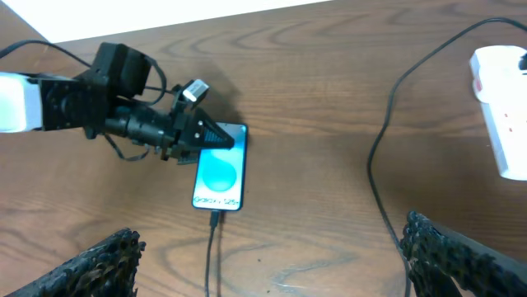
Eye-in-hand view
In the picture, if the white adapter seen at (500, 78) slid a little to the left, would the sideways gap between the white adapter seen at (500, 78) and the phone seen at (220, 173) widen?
no
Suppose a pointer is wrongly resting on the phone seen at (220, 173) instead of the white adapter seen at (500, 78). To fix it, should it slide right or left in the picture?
right
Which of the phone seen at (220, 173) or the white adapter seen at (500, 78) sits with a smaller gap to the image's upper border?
the white adapter
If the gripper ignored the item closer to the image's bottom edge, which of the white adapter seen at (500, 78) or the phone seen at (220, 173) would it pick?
the white adapter
